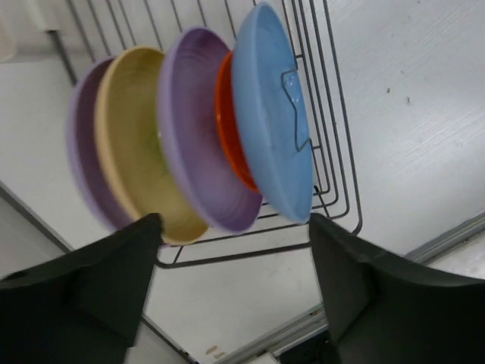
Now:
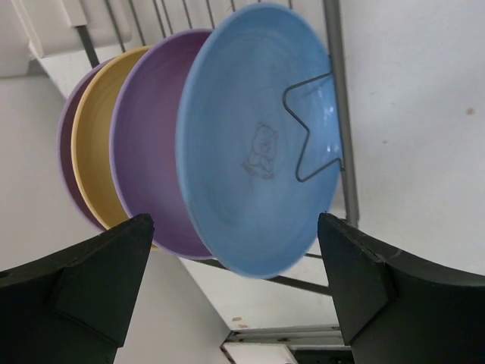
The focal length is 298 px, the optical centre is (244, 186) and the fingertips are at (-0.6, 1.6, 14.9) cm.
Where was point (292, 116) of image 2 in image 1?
[287, 96]
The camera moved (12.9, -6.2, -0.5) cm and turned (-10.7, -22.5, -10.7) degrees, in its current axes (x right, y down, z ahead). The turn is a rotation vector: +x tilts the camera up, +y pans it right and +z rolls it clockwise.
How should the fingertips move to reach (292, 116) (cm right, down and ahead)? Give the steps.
Match in image 1: (287, 96)
Lens distortion: small
Without the rotation = (287, 96) rotated by (10.7, 22.5, 10.7) degrees = (459, 33)
Parallax in x = 459 - 292 = 167 px
Pixels from centre = 459 - 244 = 215 px
Depth = (focal length * move right - pixels from centre * move ahead) / parallax = (298 * 12.9 - 215 * (-0.5)) / 167 = (3844.2 - (-107.5)) / 167 = 3951.7 / 167 = 23.7 cm
Right of the camera = (x - centre x) * depth / focal length = (292 - 244) * 23.7 / 298 = 3.8 cm
Down from the camera = (y - centre y) * depth / focal length = (116 - 186) * 23.7 / 298 = -5.6 cm
Offset = (right, down, depth) - fingertips = (3.8, -5.6, 23.7) - (-0.6, 1.6, 14.9) = (4.4, -7.2, 8.8) cm
Between the fingers? no
